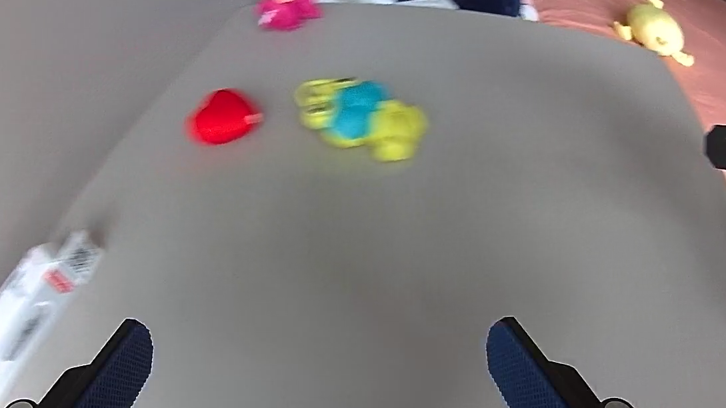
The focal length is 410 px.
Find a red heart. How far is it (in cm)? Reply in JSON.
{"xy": [225, 117], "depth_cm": 26.9}
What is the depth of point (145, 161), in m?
0.285
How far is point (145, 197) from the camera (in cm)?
26.1
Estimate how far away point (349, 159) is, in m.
0.258
